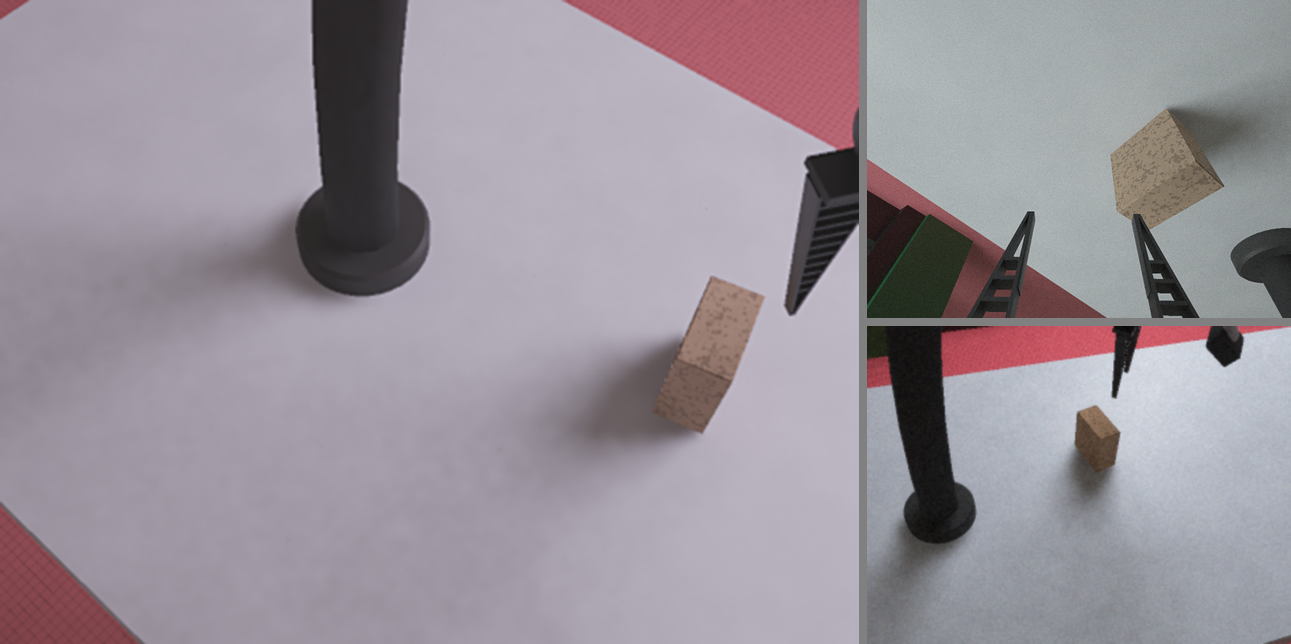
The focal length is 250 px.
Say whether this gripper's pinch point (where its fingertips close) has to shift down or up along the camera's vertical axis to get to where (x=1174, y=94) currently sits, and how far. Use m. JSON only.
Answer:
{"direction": "up", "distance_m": 0.082}

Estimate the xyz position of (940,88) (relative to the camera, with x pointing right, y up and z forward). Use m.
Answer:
(-0.108, 0.055, 0.195)

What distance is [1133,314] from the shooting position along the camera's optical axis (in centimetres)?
43.8

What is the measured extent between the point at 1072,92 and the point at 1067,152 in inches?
2.24

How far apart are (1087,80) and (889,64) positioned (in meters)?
0.148

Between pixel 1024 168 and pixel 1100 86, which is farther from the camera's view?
pixel 1024 168

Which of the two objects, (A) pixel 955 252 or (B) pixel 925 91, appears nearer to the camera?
(B) pixel 925 91

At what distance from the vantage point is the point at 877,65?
0.610ft

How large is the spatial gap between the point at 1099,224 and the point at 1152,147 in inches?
5.47

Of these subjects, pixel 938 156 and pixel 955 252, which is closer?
pixel 938 156

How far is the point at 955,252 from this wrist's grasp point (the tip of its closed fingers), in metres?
1.766

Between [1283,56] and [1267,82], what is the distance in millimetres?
18

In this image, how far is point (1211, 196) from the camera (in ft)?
0.844

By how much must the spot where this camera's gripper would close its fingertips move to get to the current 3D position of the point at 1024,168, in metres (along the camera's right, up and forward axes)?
(-0.056, 0.023, 0.104)

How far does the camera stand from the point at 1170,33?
0.167 m

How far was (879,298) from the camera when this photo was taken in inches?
46.89

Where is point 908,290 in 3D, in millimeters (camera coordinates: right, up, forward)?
(-888, -687, 1303)

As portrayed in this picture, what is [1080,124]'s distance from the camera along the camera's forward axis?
8.32 inches

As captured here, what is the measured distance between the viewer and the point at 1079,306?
232.6 centimetres

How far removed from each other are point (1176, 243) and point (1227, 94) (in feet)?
0.632

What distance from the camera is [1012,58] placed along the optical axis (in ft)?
0.590

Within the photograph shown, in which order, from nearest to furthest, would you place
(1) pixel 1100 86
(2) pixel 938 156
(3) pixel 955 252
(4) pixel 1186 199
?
(4) pixel 1186 199, (1) pixel 1100 86, (2) pixel 938 156, (3) pixel 955 252

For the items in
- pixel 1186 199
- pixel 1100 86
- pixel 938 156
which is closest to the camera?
pixel 1186 199

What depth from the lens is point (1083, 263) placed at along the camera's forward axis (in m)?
0.342

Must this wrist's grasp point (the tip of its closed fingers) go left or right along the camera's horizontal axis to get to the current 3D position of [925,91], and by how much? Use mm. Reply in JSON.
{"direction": "left", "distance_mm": 125}

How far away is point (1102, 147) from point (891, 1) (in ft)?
0.591

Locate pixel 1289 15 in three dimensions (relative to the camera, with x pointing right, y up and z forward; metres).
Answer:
(0.134, 0.091, 0.159)
